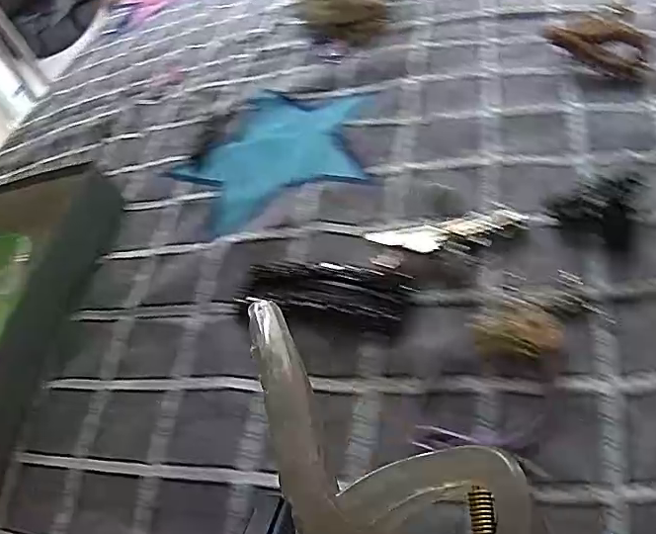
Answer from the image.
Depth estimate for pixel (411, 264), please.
Approx. 0.251 meters

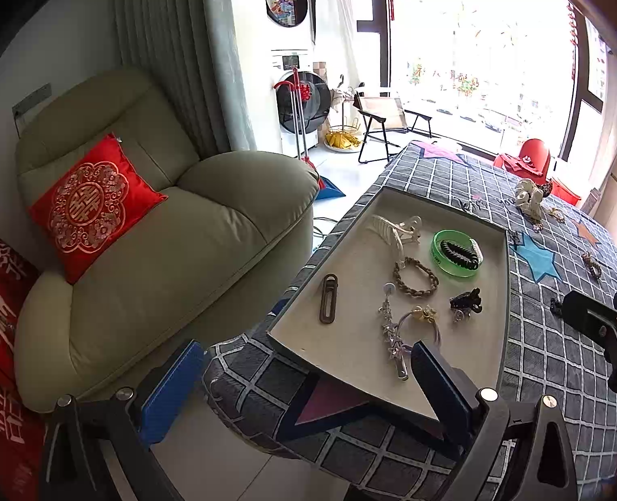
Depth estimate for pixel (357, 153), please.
Approx. 1.984 meters

